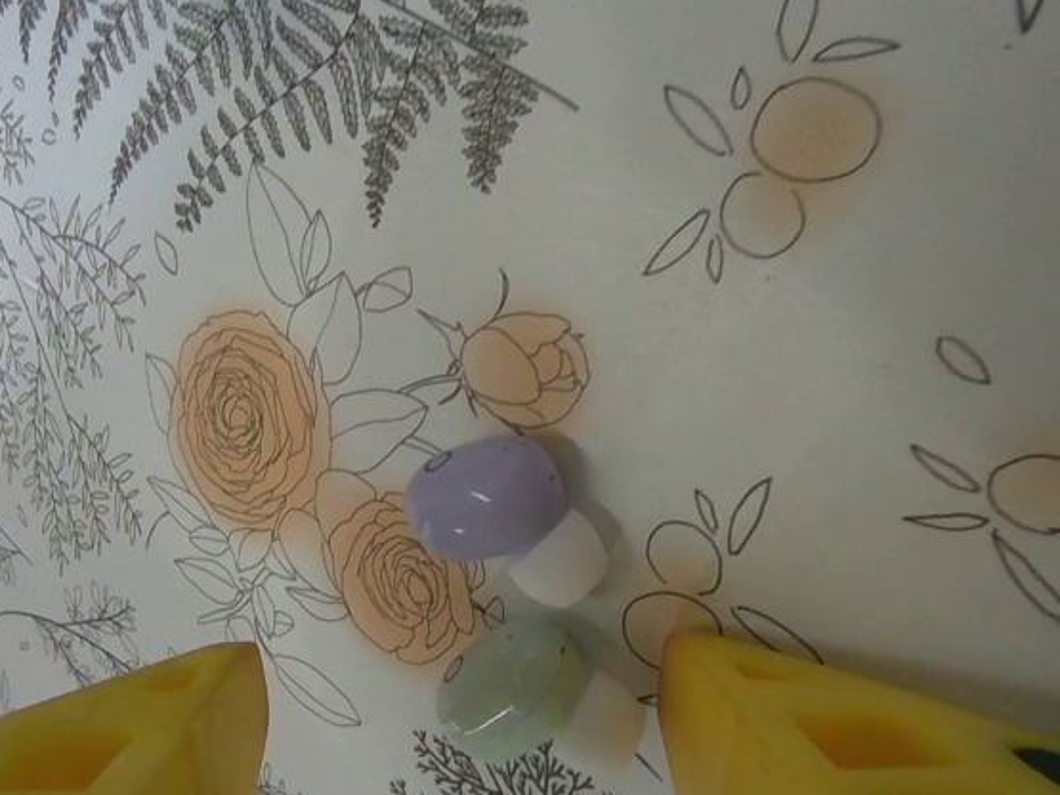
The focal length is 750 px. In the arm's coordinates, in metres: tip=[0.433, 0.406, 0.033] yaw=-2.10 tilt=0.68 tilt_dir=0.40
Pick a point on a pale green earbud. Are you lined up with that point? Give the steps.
Pale green earbud: pixel (510, 687)
Spot straight below the gripper: (487, 656)
Gap right in the picture ~ 0.004 m
Gap up in the picture ~ -0.002 m
Picture right, in the arm's axes = (cos(yaw), sin(yaw)) = (cos(-2.10), sin(-2.10)) = (-0.505, -0.863)
Picture up, in the arm's axes = (-sin(yaw), cos(yaw)) = (0.863, -0.505)
Move = gap right * picture right + gap up * picture up = 0.004 * (-0.505, -0.863) + (-0.002) * (0.863, -0.505) = (-0.004, -0.002) m
Goal = tip + move = (0.433, 0.406) + (-0.004, -0.002) = (0.429, 0.404) m
Length of the move = sqrt((-0.004)**2 + (-0.002)**2) = 0.004 m
Lined up (within 0.02 m)? 0.004 < 0.02, so yes
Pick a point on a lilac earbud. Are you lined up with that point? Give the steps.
Lilac earbud: pixel (486, 497)
Spot straight below the gripper: (487, 656)
Gap right in the picture ~ 0.003 m
Gap up in the picture ~ 0.023 m
Picture right, in the arm's axes = (cos(yaw), sin(yaw)) = (cos(-2.10), sin(-2.10)) = (-0.505, -0.863)
Picture up, in the arm's axes = (-sin(yaw), cos(yaw)) = (0.863, -0.505)
Move = gap right * picture right + gap up * picture up = 0.003 * (-0.505, -0.863) + 0.023 * (0.863, -0.505) = (0.018, -0.014) m
Goal = tip + move = (0.433, 0.406) + (0.018, -0.014) = (0.451, 0.392) m
Length of the move = sqrt(0.018**2 + (-0.014)**2) = 0.023 m
Lined up (within 0.02 m)? 0.023 >= 0.02, so no
